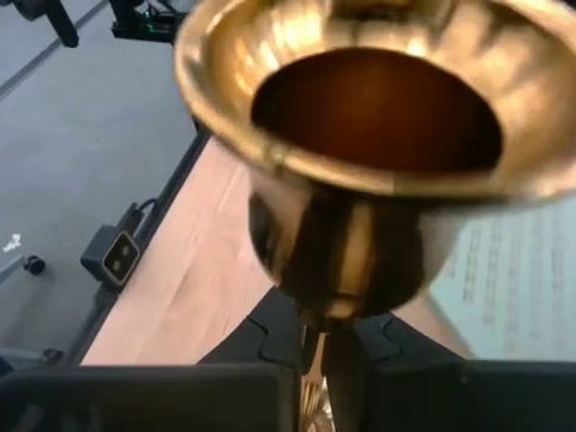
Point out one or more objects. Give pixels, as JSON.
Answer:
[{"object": "cup", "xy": [315, 342]}]

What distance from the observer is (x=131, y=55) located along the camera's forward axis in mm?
2101

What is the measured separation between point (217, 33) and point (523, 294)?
0.219 metres

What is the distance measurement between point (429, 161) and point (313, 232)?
36mm

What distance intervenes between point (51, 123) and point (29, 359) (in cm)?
115.7

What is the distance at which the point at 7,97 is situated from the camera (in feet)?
6.397

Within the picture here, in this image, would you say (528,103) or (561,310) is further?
(561,310)

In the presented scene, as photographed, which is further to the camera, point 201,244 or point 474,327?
point 201,244

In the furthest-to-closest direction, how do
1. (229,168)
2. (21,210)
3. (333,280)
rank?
(21,210) > (229,168) > (333,280)

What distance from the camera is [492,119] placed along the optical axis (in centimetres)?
7.3

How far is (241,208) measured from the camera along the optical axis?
45.2cm

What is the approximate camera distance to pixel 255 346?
6.4 centimetres

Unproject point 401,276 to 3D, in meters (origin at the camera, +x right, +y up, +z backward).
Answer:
(0.018, -0.010, -0.064)

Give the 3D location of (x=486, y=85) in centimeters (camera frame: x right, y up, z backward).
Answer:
(3.8, 2.5, -7.5)

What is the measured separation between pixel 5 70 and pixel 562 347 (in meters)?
2.706

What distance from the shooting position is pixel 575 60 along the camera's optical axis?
0.064 m

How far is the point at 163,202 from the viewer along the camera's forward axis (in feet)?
1.520

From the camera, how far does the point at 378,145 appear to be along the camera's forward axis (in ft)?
0.273
